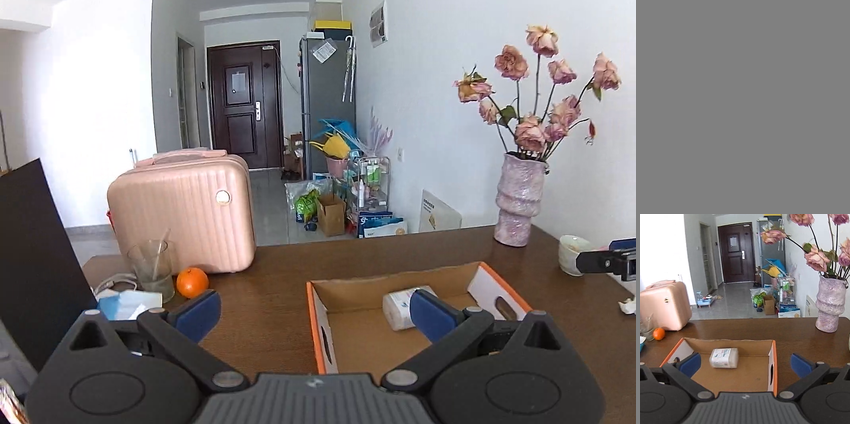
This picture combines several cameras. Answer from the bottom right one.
Guess the length of the white pack @ (x=724, y=357).
Answer: 92 millimetres.
Checking: how far is the orange @ (x=659, y=333) from my camera right now?
Answer: 577 millimetres.
What is the distance between the camera and the white pack @ (x=724, y=357)?
Answer: 410 millimetres.
In the actual world, the orange @ (x=659, y=333) is how far from the white pack @ (x=724, y=357)?
Answer: 397 millimetres.
